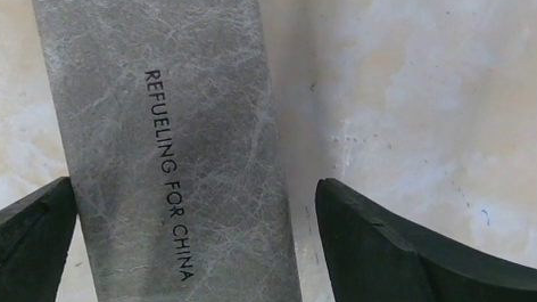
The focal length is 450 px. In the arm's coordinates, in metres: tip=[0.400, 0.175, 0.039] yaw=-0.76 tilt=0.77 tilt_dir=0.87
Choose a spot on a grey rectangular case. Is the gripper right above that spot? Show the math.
Grey rectangular case: pixel (168, 133)
Where the gripper would land: (196, 186)
Offset right in the picture ~ -0.007 m
Offset up in the picture ~ 0.019 m
Picture right, in the arm's axes = (cos(yaw), sin(yaw)) = (cos(-0.76), sin(-0.76)) = (0.725, -0.689)
Picture up, in the arm's axes = (-sin(yaw), cos(yaw)) = (0.689, 0.725)
Move = offset right * picture right + offset up * picture up = -0.007 * (0.725, -0.689) + 0.019 * (0.689, 0.725) = (0.008, 0.019) m
Target = tip + move = (0.400, 0.175) + (0.008, 0.019) = (0.408, 0.194) m
Length of the move = sqrt(0.008**2 + 0.019**2) = 0.021 m
Lined up (within 0.02 m)? 0.021 >= 0.02, so no
